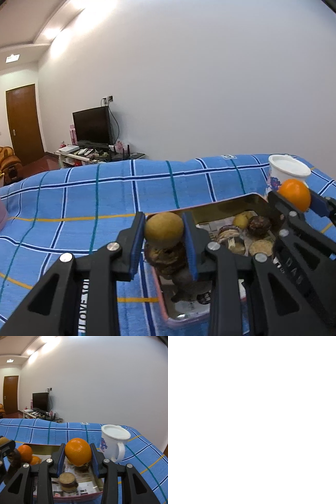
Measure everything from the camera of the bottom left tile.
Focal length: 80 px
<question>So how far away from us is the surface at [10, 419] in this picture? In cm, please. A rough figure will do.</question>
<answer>29 cm</answer>
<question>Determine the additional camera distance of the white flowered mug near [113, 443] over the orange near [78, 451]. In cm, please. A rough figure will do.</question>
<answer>11 cm</answer>
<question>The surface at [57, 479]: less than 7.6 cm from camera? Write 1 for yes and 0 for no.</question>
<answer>0</answer>
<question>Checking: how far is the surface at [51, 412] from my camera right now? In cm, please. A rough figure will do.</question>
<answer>159 cm</answer>
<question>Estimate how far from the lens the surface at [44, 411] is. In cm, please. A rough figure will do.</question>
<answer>166 cm</answer>
